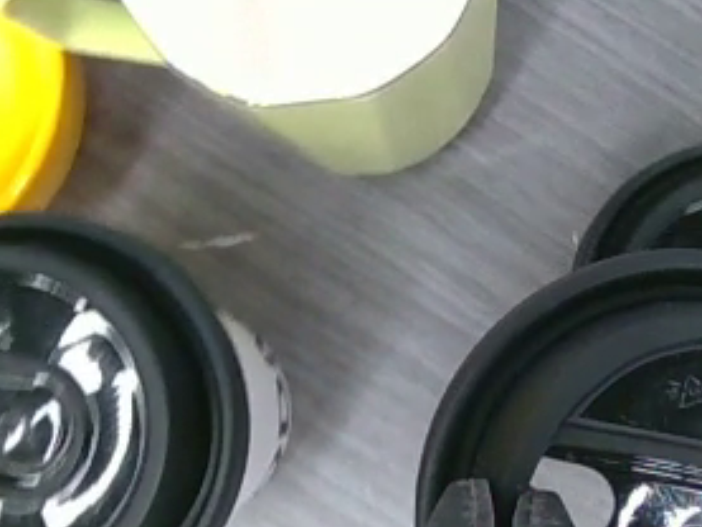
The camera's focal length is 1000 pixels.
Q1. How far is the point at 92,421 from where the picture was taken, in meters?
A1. Looks like 0.203m.

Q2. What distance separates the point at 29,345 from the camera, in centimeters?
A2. The point at 29,345 sits about 20.8cm away.

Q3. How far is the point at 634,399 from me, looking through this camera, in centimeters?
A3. Estimated at 14.7cm.

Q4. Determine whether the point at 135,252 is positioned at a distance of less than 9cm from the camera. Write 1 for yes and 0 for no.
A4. 0

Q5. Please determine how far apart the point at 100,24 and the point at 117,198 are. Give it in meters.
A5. approx 0.073m

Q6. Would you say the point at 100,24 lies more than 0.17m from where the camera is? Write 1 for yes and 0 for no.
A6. 1

